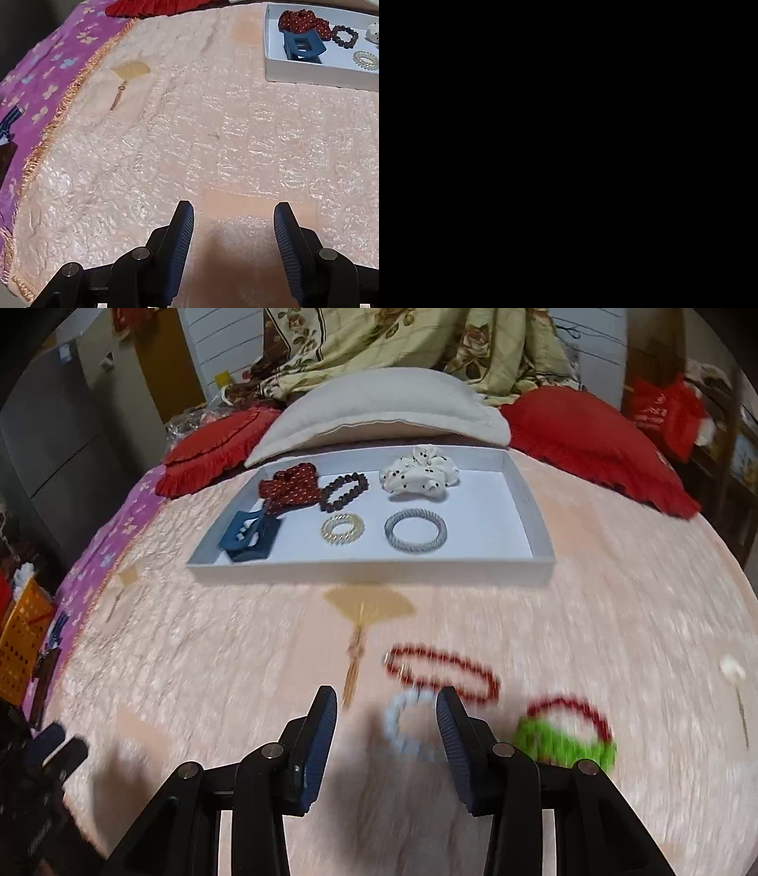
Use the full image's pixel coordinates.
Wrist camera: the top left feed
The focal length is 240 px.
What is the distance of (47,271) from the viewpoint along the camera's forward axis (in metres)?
0.18

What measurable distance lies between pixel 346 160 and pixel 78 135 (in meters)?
0.30

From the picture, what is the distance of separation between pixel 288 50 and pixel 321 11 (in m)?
0.18

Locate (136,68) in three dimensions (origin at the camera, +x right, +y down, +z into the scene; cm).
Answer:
(-8.3, -12.8, 35.0)

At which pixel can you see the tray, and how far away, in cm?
(353,83), 23.3 cm

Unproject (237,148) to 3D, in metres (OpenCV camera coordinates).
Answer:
(0.044, -0.005, 0.223)

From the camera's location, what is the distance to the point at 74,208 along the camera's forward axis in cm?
21.9

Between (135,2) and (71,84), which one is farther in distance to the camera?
(135,2)

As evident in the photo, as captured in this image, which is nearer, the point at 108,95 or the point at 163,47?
the point at 108,95

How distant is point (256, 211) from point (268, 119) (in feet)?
0.33

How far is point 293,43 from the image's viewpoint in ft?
0.90

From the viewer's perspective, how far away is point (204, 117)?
0.26 meters

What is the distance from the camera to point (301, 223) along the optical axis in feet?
0.55

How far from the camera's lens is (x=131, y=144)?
9.98 inches

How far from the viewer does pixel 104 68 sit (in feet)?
1.23

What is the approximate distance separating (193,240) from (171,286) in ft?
0.36

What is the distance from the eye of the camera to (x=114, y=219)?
204 millimetres

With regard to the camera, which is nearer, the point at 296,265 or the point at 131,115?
the point at 296,265
